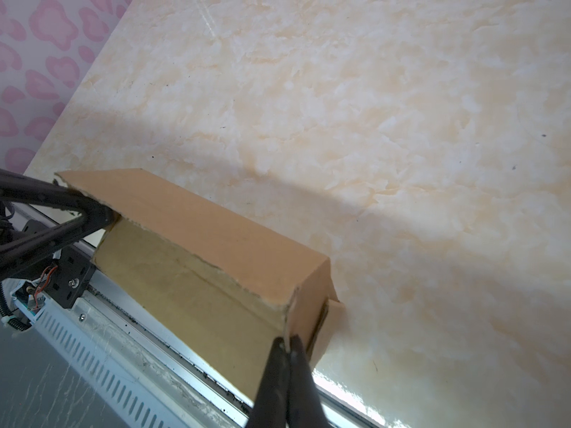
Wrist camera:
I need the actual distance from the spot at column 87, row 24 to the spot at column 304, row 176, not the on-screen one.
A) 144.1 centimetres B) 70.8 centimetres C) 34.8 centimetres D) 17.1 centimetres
B)
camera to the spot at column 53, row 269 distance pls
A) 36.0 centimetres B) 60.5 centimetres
A)
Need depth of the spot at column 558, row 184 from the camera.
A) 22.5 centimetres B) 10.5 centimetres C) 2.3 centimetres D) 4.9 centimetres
A)
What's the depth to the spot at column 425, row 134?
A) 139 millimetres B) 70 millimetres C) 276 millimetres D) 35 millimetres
C)
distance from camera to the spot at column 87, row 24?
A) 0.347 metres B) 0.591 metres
B)
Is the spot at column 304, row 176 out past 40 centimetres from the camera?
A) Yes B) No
B)
